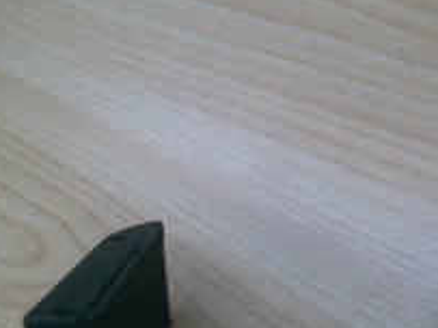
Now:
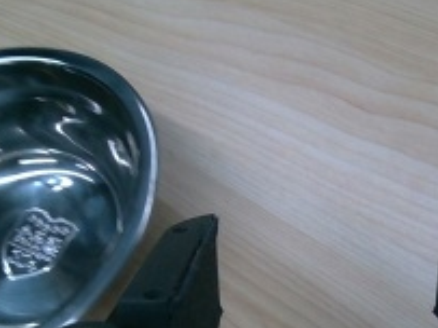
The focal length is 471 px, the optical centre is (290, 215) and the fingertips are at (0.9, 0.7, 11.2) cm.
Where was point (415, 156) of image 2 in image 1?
[214, 1]
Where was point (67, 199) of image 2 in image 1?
out of view
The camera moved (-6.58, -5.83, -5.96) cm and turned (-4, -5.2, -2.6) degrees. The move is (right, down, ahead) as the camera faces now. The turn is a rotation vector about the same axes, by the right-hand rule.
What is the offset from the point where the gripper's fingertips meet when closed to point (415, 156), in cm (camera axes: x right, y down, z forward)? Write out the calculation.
In image 1: (214, 1)
Lens distortion: small
Without the rotation = (214, 1) rotated by (4, 5.2, 2.6) degrees = (266, -40)
Parallax in y = -40 - 156 = -196 px
Pixels from centre = -40 - 215 = -255 px
Depth = (focal length * move down - pixels from centre * move ahead) / parallax = (471 * (-5.83) - (-255) * (-5.96)) / (-196) = (-2745.93 - 1519.8) / (-196) = -4265.73 / (-196) = 21.8 cm
Right of the camera = (x - centre x) * depth / focal length = (415 - 290) * 21.8 / 471 = 5.8 cm
Down from the camera = (y - centre y) * depth / focal length = (156 - 215) * 21.8 / 471 = -2.7 cm
From the fingertips = (right, down, depth) - fingertips = (5.8, -2.7, 21.8) - (0.9, 0.7, 11.2) = (4.9, -3.4, 10.6) cm
Would closing now pinch that exact spot? no
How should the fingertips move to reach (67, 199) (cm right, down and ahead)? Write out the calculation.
In image 1: out of view, so can't triangulate
Depth by eye: about 21.0 cm
Right of the camera = (x - centre x) * depth / focal length = (67 - 290) * 21.0 / 471 = -9.9 cm
Down from the camera = (y - centre y) * depth / focal length = (199 - 215) * 21.0 / 471 = -0.7 cm
From the fingertips = (right, down, depth) - fingertips = (-9.9, -0.7, 21.0) - (0.9, 0.7, 11.2) = (-10.8, -1.4, 9.8) cm
Would closing now pinch that exact spot? no
